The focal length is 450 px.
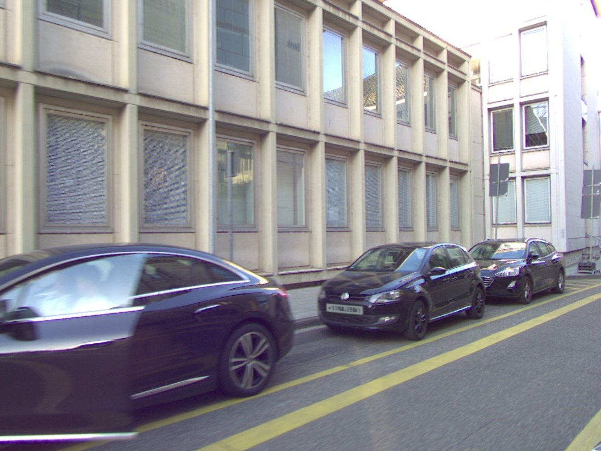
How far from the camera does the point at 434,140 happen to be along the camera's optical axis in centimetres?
1847

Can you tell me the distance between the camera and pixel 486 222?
2252 centimetres

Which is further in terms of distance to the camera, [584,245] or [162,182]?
[584,245]

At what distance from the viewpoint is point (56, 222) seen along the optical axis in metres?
7.71

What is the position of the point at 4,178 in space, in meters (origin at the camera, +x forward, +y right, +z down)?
(7.10, -4.99, -0.77)

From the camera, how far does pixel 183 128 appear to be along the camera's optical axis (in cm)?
982

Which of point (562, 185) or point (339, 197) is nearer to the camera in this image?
point (339, 197)

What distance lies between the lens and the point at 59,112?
7.80m

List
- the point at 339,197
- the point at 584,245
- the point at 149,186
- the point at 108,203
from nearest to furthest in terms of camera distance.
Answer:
the point at 108,203
the point at 149,186
the point at 339,197
the point at 584,245

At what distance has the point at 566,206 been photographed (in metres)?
20.7

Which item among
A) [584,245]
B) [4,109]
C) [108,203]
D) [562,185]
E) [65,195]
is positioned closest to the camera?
[4,109]

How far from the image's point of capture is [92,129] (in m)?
8.29

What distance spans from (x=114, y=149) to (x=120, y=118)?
62 cm

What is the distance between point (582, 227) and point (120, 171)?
22737mm

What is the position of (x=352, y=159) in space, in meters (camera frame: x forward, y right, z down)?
(14.49, 1.59, -1.99)

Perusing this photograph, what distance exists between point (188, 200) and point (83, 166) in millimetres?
2451

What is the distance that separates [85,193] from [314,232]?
6.58 meters

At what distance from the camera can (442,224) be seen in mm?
18795

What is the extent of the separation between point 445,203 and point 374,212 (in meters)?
4.70

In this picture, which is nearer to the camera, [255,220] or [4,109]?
[4,109]

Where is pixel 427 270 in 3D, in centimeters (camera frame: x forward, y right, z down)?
(753, 198, 68)

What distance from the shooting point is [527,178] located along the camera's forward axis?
21.8m

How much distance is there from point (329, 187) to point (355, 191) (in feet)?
3.75
